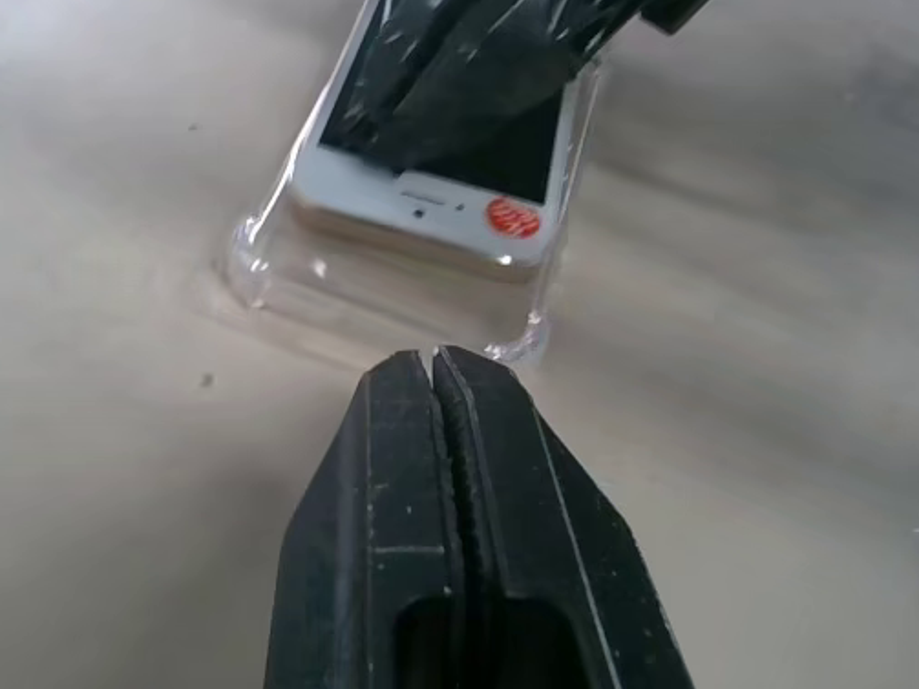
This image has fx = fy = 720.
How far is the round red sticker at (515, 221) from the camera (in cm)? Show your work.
Physical span ≈ 1.1 cm
Opposite edges: (486, 207), (536, 232)
Span in the image = √((536 - 486)² + (232 - 207)²) = 56 px
Depth = focal length × physical span / span in the image = 720 × 1.1 / 56 = 14.1 cm
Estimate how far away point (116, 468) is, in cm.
10.9
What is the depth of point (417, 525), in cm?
6.2
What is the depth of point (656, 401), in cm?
13.0
